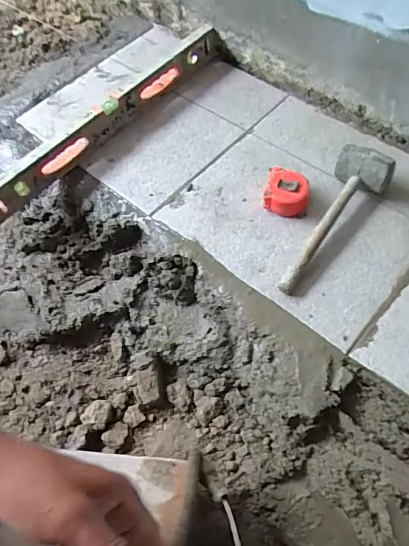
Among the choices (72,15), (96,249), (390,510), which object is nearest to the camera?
(390,510)

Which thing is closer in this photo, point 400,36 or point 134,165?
point 400,36

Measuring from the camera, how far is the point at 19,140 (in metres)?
0.883

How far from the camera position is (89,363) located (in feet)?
2.245

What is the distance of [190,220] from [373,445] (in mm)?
459

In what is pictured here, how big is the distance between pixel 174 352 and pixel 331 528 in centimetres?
33.1

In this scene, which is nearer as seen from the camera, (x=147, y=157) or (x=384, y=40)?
(x=384, y=40)

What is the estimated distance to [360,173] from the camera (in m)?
0.674

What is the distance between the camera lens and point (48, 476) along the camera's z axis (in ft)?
0.841

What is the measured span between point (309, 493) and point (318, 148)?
1.958 feet

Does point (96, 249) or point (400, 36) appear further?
point (96, 249)

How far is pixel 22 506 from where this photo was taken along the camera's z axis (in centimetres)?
24.4

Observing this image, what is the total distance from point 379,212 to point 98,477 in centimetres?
60.3

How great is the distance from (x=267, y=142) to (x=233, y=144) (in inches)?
2.62

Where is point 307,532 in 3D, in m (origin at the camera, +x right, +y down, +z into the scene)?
(0.130, 0.331, 0.479)

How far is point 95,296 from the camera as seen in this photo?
72.2 centimetres

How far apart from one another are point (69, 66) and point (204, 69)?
32.6 cm

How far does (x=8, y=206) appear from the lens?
0.767 meters

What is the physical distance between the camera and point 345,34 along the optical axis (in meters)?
0.727

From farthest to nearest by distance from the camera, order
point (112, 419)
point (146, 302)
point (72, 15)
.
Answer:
point (72, 15) → point (146, 302) → point (112, 419)

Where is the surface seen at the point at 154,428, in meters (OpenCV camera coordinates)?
(-0.076, 0.240, 0.613)

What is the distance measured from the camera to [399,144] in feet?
2.515

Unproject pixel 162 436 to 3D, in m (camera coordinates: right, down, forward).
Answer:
(-0.063, 0.249, 0.602)
